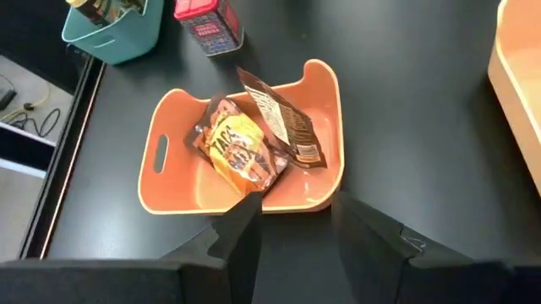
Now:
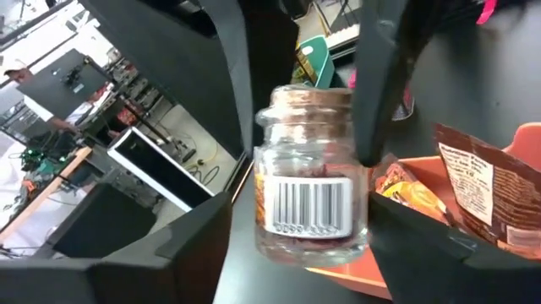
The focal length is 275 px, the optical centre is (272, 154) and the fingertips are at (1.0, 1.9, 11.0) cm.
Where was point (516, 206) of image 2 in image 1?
[297, 131]
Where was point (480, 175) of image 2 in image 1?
[274, 109]
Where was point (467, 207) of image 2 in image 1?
[275, 133]
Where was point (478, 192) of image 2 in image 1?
[277, 122]
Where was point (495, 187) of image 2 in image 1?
[284, 118]
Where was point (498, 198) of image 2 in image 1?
[287, 127]
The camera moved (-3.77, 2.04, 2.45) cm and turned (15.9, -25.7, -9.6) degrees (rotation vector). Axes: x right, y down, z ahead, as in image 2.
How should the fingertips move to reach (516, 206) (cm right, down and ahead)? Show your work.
Same point in image 1: (297, 131)
Lens distortion: small
With the camera's turn undone = (297, 131) rotated by (-15.9, 25.7, 9.6) degrees = (436, 229)
Parallax in x = 436 - 516 = -80 px
Pixels from centre = 436 - 272 = 164 px
Depth = (focal length * move right - pixels from centre * move ahead) / parallax = (275 * (-3.77) - 164 * 2.45) / (-80) = (-1036.75 - 401.8) / (-80) = -1438.55 / (-80) = 18.0 cm
Right of the camera: about 16.2 cm
Down from the camera: about 3.5 cm
From the fingertips = (right, down, depth) - fingertips = (16.2, 3.5, 18.0) - (1.0, 1.9, 11.0) = (15.2, 1.6, 7.0) cm
Would the fingertips close on that exact spot? no
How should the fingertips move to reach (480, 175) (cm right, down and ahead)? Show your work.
Same point in image 1: (274, 109)
Lens distortion: small
With the camera's turn undone = (274, 109) rotated by (-15.9, 25.7, 9.6) degrees = (408, 199)
Parallax in x = 408 - 480 = -72 px
Pixels from centre = 408 - 272 = 136 px
Depth = (focal length * move right - pixels from centre * move ahead) / parallax = (275 * (-3.77) - 136 * 2.45) / (-72) = (-1036.75 - 333.2) / (-72) = -1369.95 / (-72) = 19.0 cm
Right of the camera: about 14.6 cm
Down from the camera: about 1.5 cm
From the fingertips = (right, down, depth) - fingertips = (14.6, 1.5, 19.0) - (1.0, 1.9, 11.0) = (13.6, -0.4, 8.0) cm
Would the fingertips close on that exact spot? no
